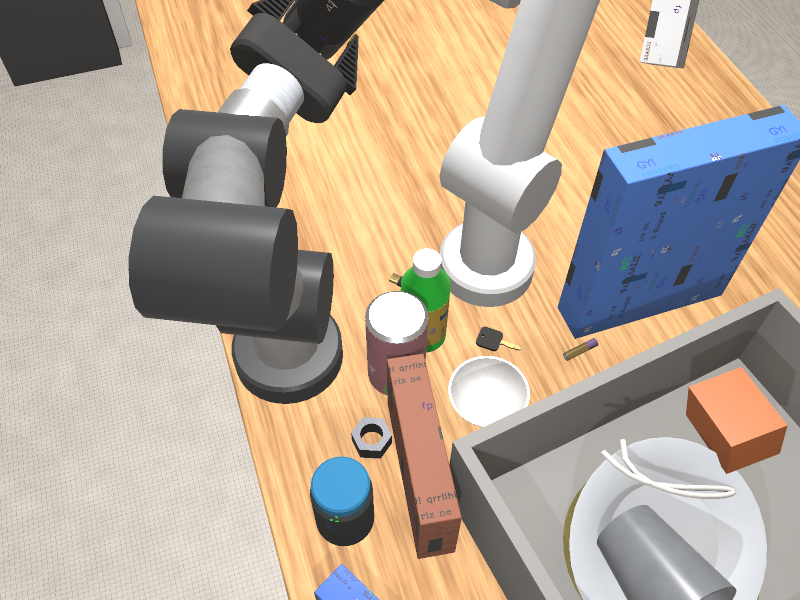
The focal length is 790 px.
Given the nut @ (371, 427) and the box @ (422, 457), return the one farther from the camera.
A: the box
B: the nut
B
Determine whether the key @ (493, 340) or the point at (79, 108) is closer to the camera.
A: the key @ (493, 340)
B: the point at (79, 108)
A
Report the point-to-point distance between the nut @ (371, 427) and the bottle @ (430, 293).
A: 0.109m
B: 0.161m
C: 0.238m
D: 0.352m
B
Which is nearer in depth, the point at (226, 472) or the point at (549, 517)?
A: the point at (549, 517)
B: the point at (226, 472)
A
Relative to the camera, is the point at (537, 483) nearer than the point at (612, 463)?
A: Yes
B: No
B
Nearer to camera: the point at (729, 455), or the point at (537, 203)?
A: the point at (729, 455)
B: the point at (537, 203)
A
Give me the depth of the bottle @ (430, 293).
A: 0.855m
B: 0.190m
C: 0.403m
A
